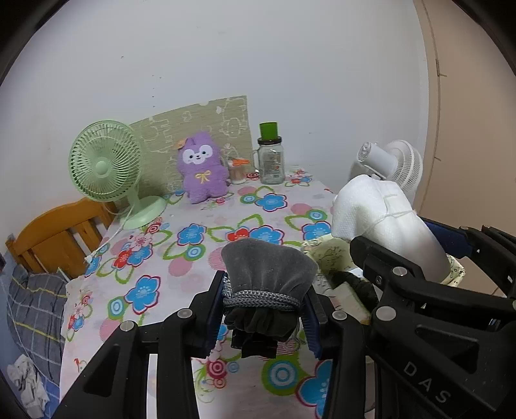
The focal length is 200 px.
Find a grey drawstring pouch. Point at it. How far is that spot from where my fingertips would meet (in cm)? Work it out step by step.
Where the fingertips would meet: pixel (259, 277), depth ≈ 13.1 cm
Grey drawstring pouch: pixel (266, 287), depth ≈ 9.0 cm
Ahead = object depth − fingertip depth = 9.0 − 13.1 = -4.1 cm
Right of the fingertips ≈ 0.3 cm
Down from the fingertips ≈ -0.6 cm
Total distance = √(ahead² + right² + down²) = √((-4.1)² + 0.3² + (-0.6)²) = 4.2 cm
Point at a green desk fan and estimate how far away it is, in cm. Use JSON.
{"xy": [104, 160], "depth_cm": 33.7}
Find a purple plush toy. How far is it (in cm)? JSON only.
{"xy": [201, 169], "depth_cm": 53.1}
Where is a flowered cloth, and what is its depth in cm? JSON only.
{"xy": [149, 272], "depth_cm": 35.3}
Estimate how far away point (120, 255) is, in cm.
40.3
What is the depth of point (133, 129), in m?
0.497
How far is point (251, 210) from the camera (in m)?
0.493
